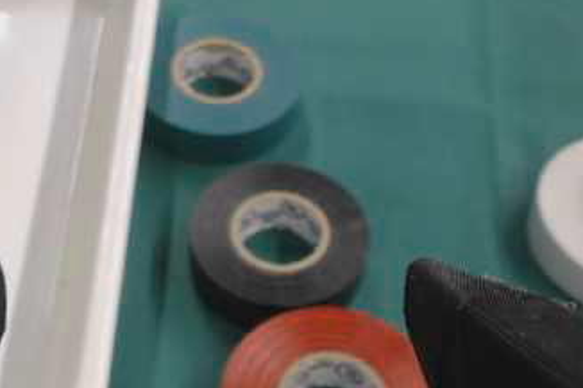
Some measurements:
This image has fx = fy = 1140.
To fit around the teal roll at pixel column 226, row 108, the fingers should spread 0.054 meters.
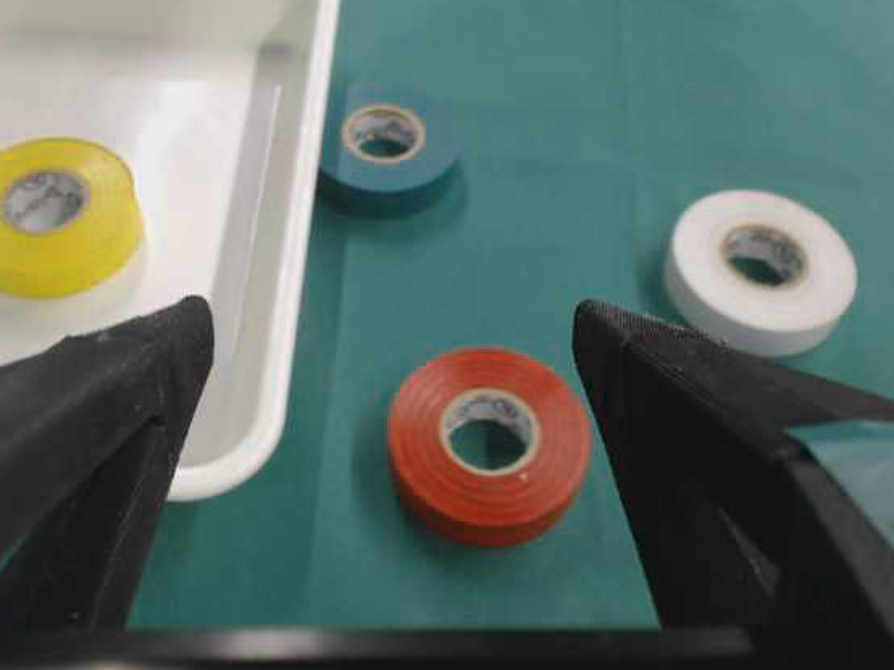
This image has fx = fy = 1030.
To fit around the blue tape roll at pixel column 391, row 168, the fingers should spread 0.053 meters.
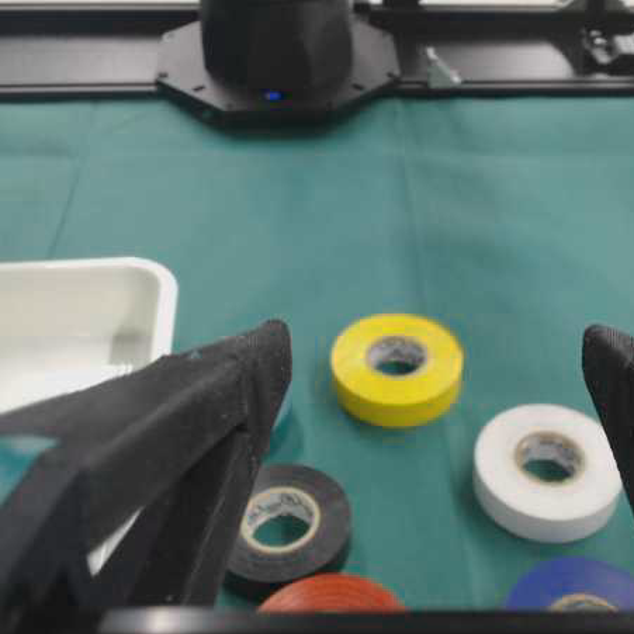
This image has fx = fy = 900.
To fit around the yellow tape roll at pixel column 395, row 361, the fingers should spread 0.072 meters.
